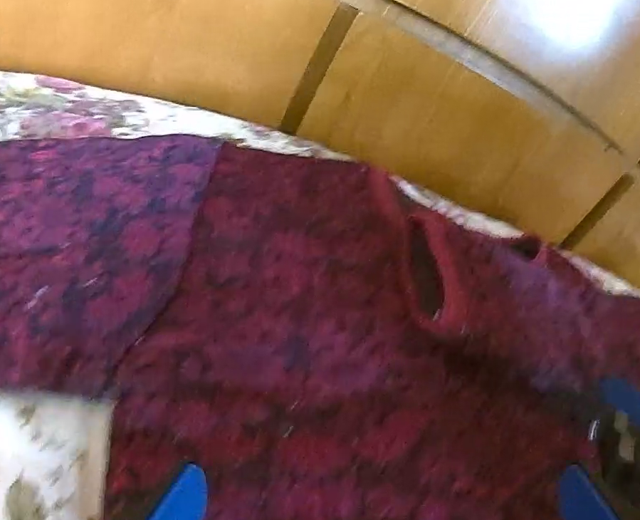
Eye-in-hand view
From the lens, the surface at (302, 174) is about 11 in away.
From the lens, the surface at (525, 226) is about 20 in away.
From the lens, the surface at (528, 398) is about 9 in away.
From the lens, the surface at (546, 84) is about 15 in away.
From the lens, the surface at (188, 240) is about 8 in away.
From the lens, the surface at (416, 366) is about 8 in away.
